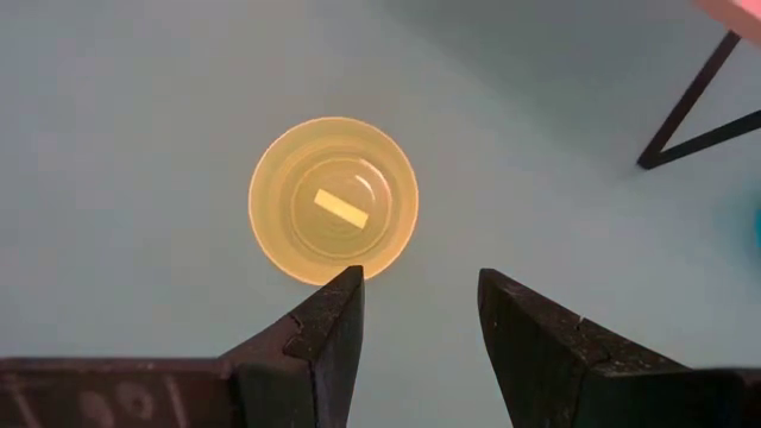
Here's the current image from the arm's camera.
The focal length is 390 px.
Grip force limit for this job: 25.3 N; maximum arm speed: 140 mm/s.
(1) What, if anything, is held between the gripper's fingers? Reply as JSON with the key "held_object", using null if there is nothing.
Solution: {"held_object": null}
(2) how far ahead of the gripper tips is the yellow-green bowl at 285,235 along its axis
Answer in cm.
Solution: 16.7
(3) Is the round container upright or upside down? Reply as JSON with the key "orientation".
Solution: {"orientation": "upright"}
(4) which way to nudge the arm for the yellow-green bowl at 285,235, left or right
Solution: left
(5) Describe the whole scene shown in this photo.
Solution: A round, yellowish bowl with a small pale-yellow rectangular piece inside sits on a plain grey-blue surface. Two dark gripper fingers reach in from the bottom edge. At the upper right there is a bent black bar or leg below the corner of something pinkish.
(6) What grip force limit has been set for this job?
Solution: The grip force limit is 25.3 N.
